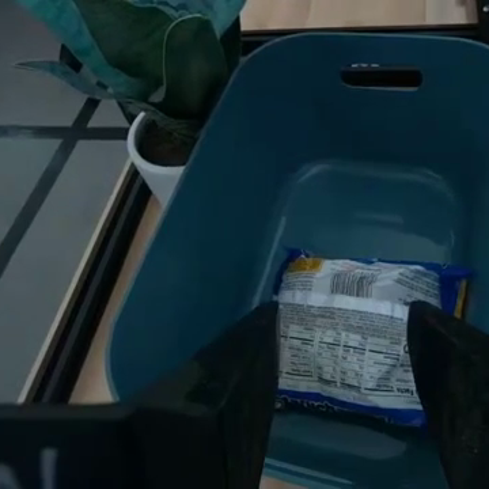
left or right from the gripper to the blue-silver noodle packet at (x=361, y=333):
right
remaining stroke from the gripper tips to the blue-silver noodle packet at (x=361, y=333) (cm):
12.9
